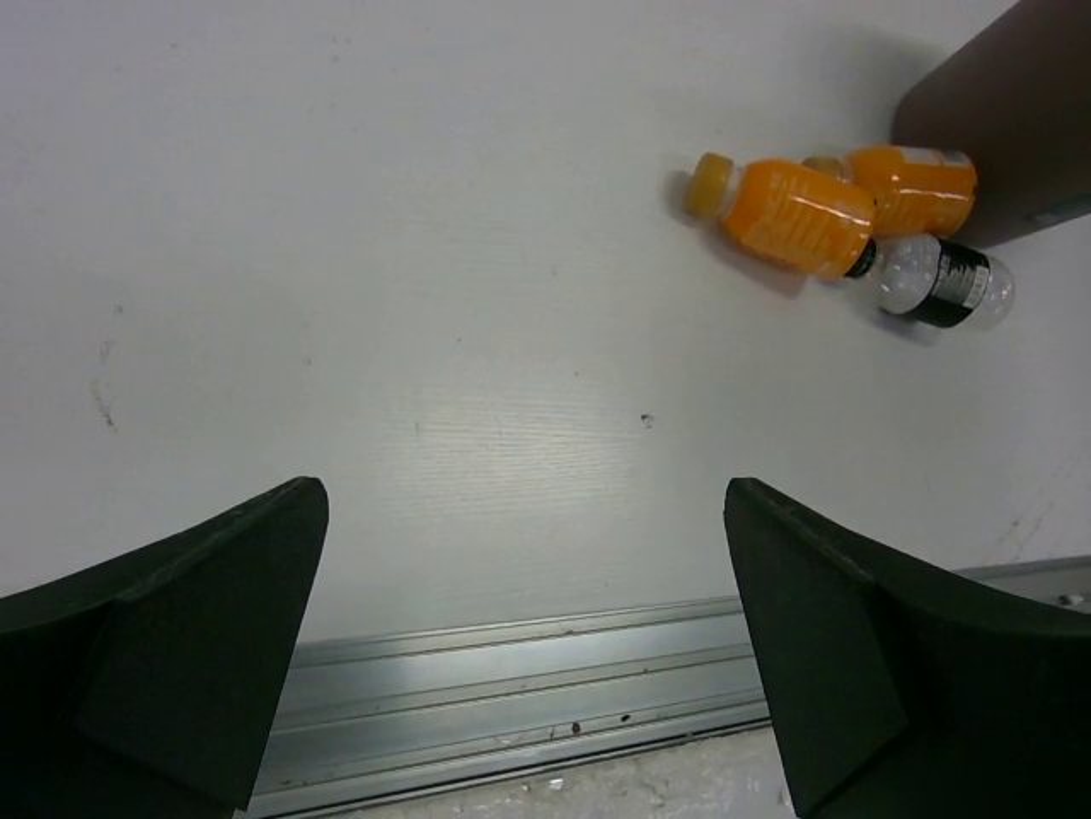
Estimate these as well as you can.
the orange bottle seen at (796, 217) measured width: 6 cm
true length of the orange bottle seen at (796, 217): 12 cm
